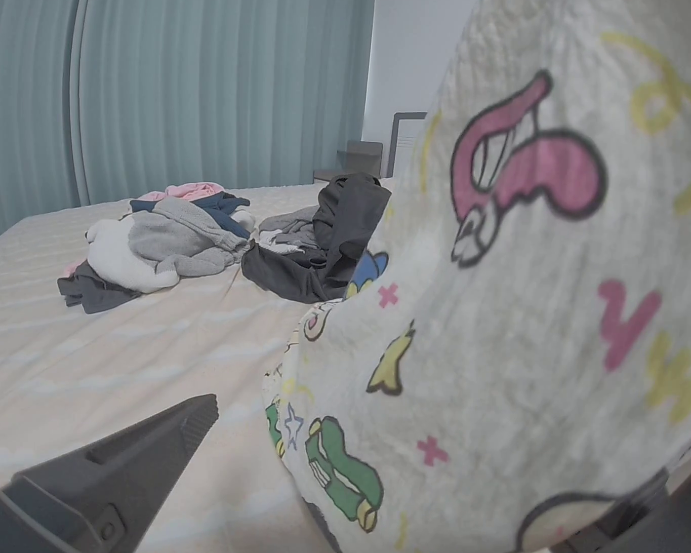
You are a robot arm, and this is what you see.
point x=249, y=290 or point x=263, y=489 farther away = point x=249, y=290
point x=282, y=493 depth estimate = 14.4 cm
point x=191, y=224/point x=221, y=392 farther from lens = point x=191, y=224
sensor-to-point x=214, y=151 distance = 120.7 cm
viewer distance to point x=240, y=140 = 127.0 cm
